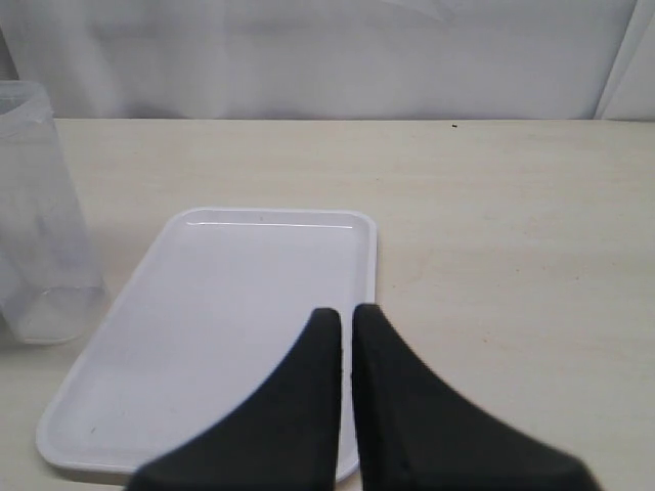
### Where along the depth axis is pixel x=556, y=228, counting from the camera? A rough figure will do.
0.46 metres.

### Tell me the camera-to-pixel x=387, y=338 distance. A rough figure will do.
0.10 metres.

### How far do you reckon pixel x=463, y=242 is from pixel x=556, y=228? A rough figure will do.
0.09 metres.

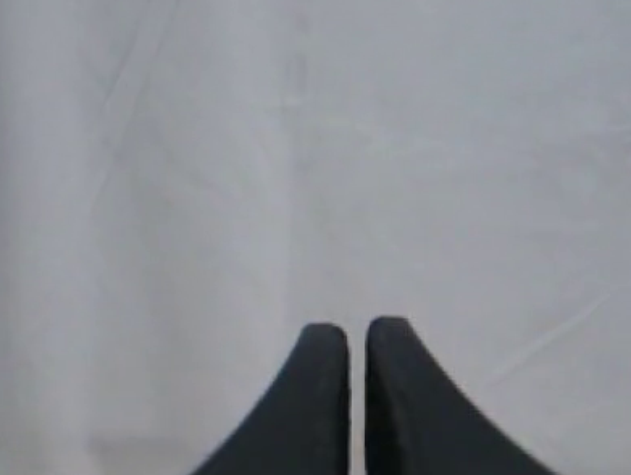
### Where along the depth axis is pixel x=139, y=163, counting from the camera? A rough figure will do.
0.71 metres.

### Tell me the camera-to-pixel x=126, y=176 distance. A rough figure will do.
0.72 metres.

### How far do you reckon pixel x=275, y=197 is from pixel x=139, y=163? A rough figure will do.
0.13 metres.

